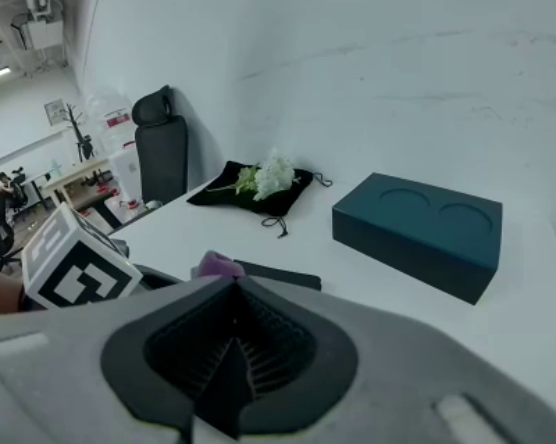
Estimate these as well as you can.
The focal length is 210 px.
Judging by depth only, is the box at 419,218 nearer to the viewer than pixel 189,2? yes
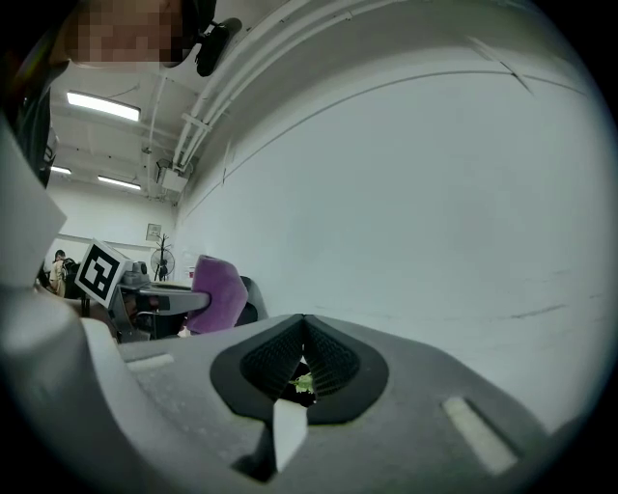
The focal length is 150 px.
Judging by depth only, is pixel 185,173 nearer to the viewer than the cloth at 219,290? no
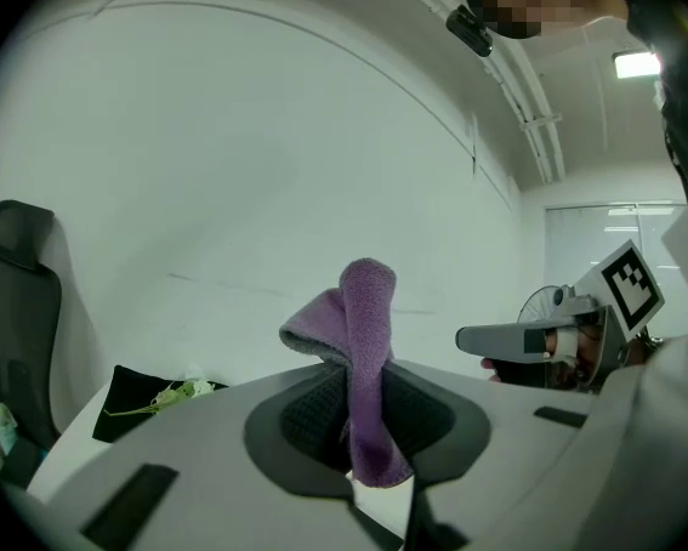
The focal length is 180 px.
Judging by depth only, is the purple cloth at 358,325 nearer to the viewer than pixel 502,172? yes
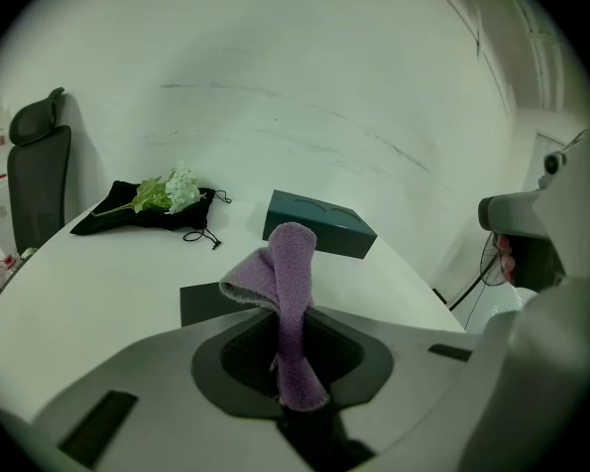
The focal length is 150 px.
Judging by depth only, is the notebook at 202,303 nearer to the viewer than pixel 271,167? yes
